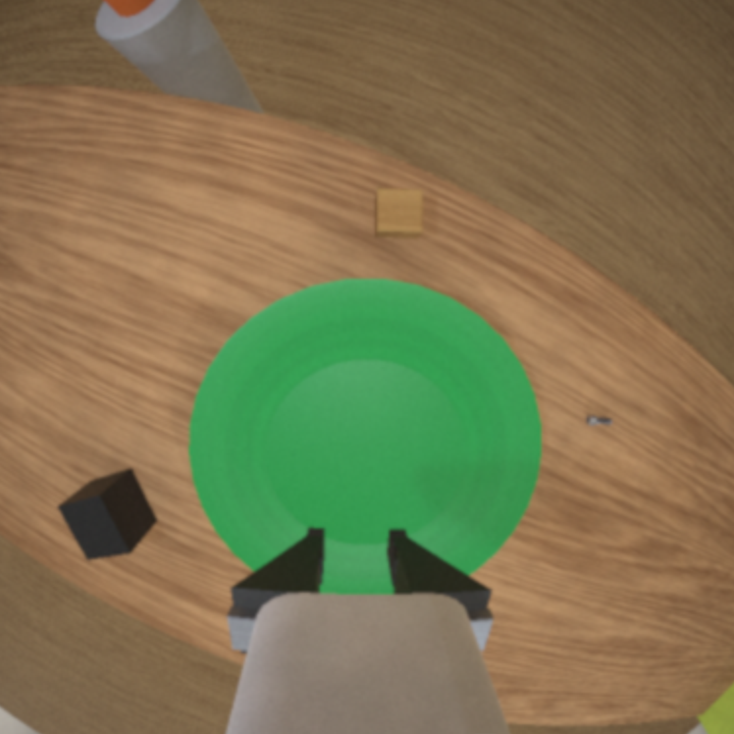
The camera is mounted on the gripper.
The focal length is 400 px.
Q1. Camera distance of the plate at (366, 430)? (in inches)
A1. about 11.6 inches

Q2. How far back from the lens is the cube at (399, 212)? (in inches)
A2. about 9.7 inches

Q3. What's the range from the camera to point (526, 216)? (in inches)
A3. about 44.6 inches

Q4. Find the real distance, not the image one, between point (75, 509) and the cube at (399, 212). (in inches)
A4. about 12.9 inches

